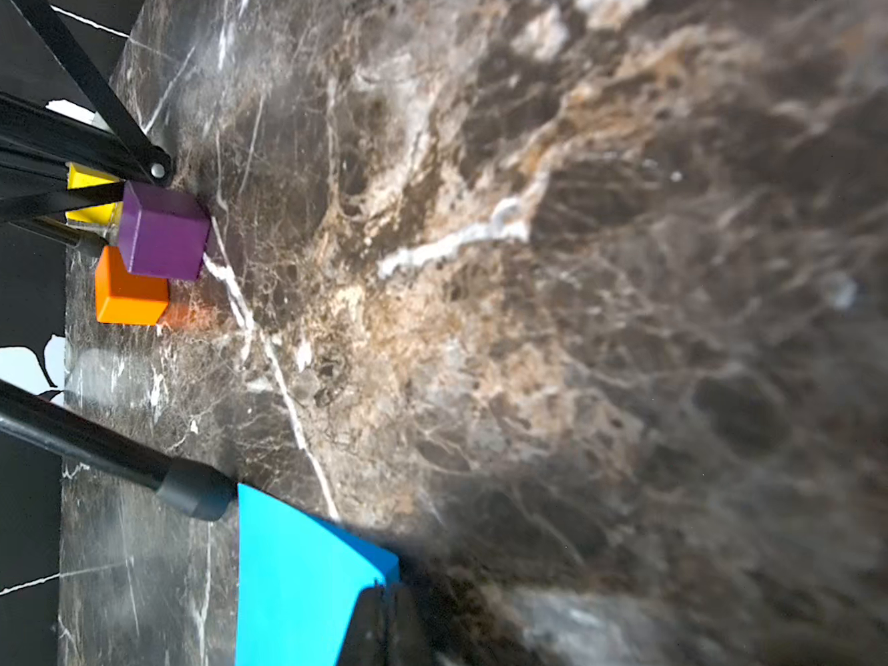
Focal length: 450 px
After a 0.01 m push forward along its pointing axis, is the end effector still shy of the paper near <294, 596>?
A: No B: Yes
-> B
Which way is the paper near <294, 596>, left or right of the gripper jaws?
A: left B: right
-> A
